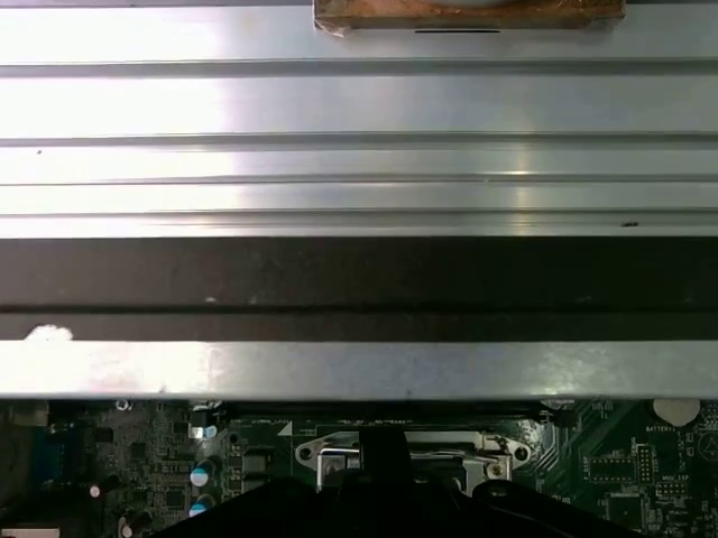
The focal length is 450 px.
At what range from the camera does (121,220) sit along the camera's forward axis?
0.762ft

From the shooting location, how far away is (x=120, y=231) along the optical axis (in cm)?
23.0

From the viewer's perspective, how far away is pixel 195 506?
186 mm

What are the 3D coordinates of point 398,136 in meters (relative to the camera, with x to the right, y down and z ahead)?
(0.022, -0.072, 0.231)

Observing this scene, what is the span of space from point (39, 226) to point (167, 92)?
96 mm

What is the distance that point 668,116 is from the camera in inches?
9.01

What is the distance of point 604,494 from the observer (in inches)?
7.58

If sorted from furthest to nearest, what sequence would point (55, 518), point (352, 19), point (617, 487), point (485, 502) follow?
point (352, 19), point (617, 487), point (55, 518), point (485, 502)

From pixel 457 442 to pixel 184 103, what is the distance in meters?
0.21

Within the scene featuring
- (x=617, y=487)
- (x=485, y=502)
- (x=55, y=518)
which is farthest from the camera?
(x=617, y=487)

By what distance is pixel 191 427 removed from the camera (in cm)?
19.4

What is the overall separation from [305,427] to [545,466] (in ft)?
0.35

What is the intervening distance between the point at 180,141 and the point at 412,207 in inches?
4.98

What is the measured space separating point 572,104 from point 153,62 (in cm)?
22.1

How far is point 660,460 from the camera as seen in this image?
0.19 meters

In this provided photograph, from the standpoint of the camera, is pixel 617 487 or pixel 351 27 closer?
pixel 617 487

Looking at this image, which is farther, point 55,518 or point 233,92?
point 233,92

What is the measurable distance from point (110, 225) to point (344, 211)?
123 mm

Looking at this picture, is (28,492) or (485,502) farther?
(28,492)

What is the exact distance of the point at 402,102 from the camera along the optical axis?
23.1cm

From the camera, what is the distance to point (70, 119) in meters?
0.23

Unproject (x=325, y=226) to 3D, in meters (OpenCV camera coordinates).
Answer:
(-0.016, -0.025, 0.235)

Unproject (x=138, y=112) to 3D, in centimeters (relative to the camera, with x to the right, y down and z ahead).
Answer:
(-11.4, -8.4, 23.1)
